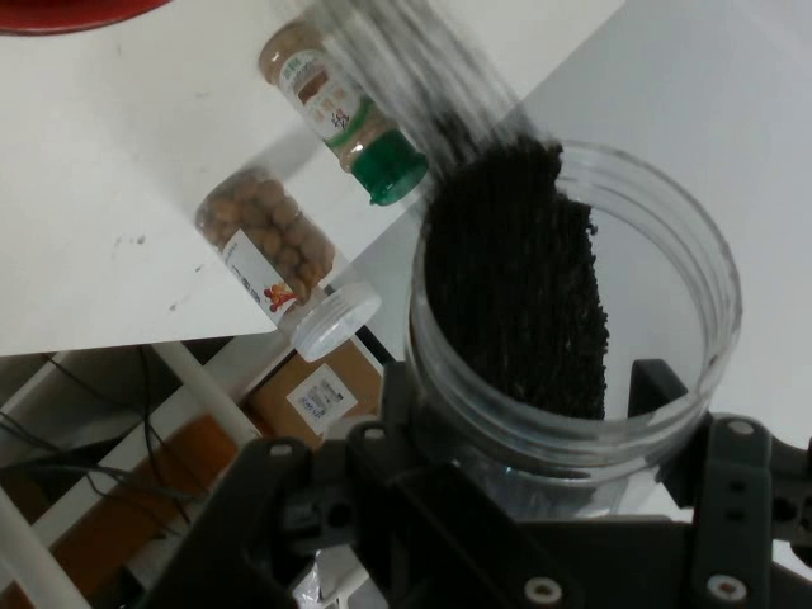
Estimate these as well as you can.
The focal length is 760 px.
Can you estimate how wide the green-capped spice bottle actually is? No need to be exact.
Approx. 3 centimeters.

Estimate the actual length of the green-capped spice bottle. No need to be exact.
Approx. 11 centimeters.

